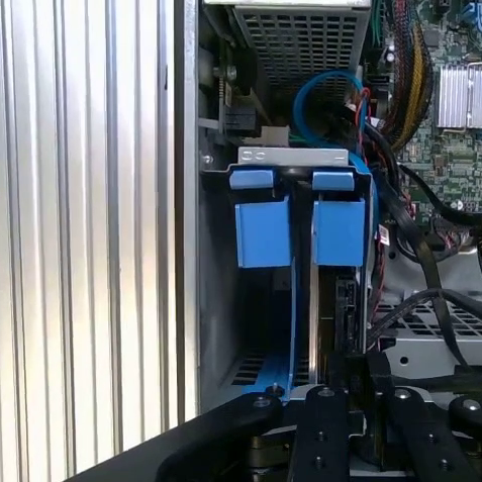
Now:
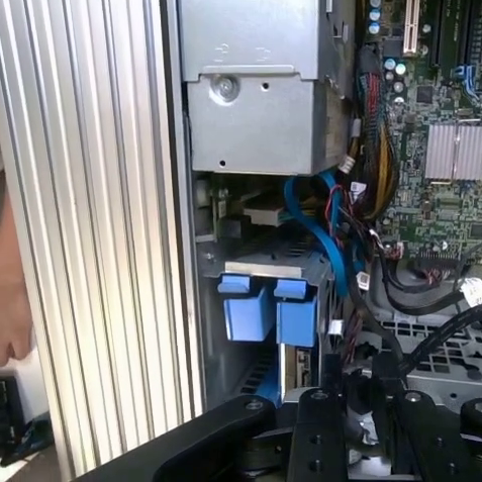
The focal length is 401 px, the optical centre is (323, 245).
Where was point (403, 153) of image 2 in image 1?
hidden
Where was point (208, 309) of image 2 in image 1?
[205, 232]
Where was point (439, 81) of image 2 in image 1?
[444, 25]
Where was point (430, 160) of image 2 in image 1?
[442, 107]
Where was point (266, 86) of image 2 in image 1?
out of view
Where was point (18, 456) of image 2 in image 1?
out of view
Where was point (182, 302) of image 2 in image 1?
[176, 199]
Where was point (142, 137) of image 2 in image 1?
[94, 96]
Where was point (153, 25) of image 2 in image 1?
out of view
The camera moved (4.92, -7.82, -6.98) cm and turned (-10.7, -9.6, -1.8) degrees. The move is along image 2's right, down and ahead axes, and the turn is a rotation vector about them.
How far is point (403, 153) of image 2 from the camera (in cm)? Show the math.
Match in image 1: hidden, so can't triangulate
Estimated depth ~ 32.0 cm
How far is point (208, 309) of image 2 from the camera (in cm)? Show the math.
Match in image 1: (205, 232)
Lens distortion: small
Corrected for the turn = (205, 232) rotated by (10.7, 9.6, 1.8) degrees = (275, 155)
Shift in y = 155 - 309 = -154 px
Pixels from centre = 155 - 245 = -90 px
Depth = (focal length * move down - pixels from centre * move ahead) / shift = (401 * (-7.82) - (-90) * (-6.98)) / (-154) = (-3135.82 - 628.2) / (-154) = -3764.02 / (-154) = 24.4 cm
